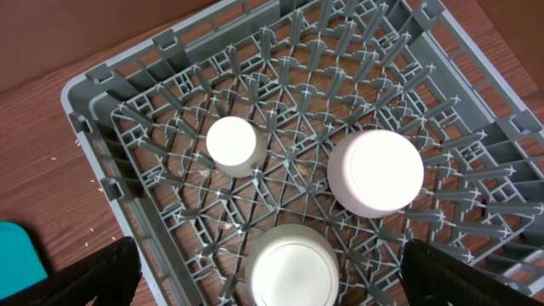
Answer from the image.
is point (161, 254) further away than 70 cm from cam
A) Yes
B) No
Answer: B)
